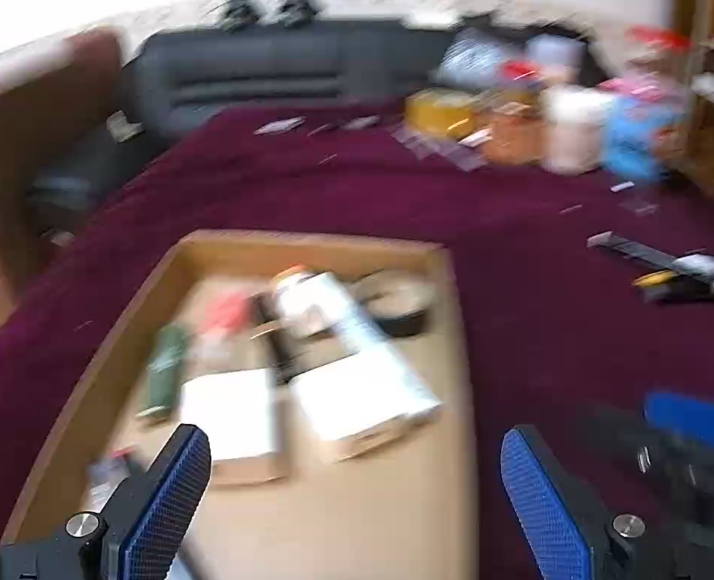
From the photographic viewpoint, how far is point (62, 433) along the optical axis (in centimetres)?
19.4

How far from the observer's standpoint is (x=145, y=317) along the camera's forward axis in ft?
0.929

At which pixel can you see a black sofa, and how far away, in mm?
(275,69), 1403 mm

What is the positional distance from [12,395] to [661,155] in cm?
71.5

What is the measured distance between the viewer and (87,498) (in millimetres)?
197

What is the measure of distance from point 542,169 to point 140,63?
1508 millimetres

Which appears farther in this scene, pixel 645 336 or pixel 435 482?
pixel 645 336

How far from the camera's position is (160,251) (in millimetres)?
379

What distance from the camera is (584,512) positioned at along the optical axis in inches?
2.87

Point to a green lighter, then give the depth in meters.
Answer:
[166,364], 0.260 meters

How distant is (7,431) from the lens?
21.6 centimetres

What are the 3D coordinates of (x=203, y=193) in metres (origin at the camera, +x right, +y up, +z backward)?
(-0.165, 0.105, -0.469)

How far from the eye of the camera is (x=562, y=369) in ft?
0.914

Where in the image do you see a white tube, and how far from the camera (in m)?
(379,342), 0.267 m

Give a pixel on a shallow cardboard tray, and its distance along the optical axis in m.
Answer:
[454, 480], 0.192 m

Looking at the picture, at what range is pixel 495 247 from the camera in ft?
1.298

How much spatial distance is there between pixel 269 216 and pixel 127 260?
14.2 cm

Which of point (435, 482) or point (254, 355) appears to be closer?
point (435, 482)

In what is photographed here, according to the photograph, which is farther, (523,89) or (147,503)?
(523,89)

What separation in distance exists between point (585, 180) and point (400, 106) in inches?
13.78

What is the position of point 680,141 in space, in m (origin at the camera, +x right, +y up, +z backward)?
(0.429, 0.203, -0.474)

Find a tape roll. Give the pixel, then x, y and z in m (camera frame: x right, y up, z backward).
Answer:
(402, 301), at (0.032, -0.008, -0.319)

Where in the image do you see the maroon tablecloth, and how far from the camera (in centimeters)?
(536, 293), 34.3 centimeters
